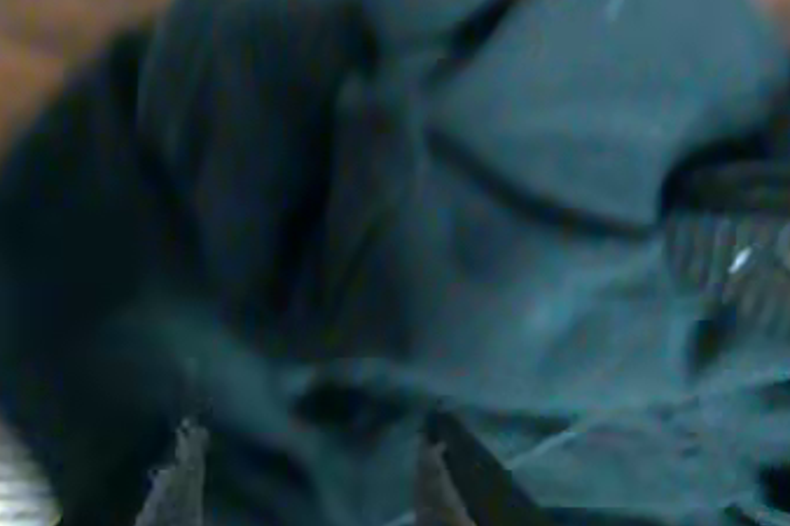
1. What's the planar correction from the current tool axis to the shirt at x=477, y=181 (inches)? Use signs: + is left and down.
(-1.4, -0.4)
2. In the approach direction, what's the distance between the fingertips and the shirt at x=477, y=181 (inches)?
2.2
